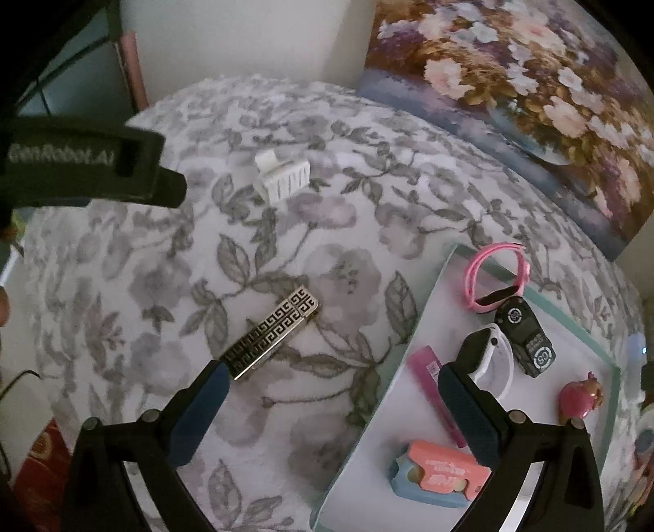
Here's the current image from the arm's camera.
Quick one: depth of the point at (431, 429)? Give it in cm. Number only.
=> 14.5
Given the white smartwatch seen at (496, 361) and the coral box seen at (440, 474), return the one farther from the camera.
=> white smartwatch
Which sits further from the lens, the black key fob seen at (525, 337) or the point at (300, 253)?
=> point at (300, 253)
Guess how far the point at (118, 327) is from the lens. Give it in cm. Number only.
=> 16.4
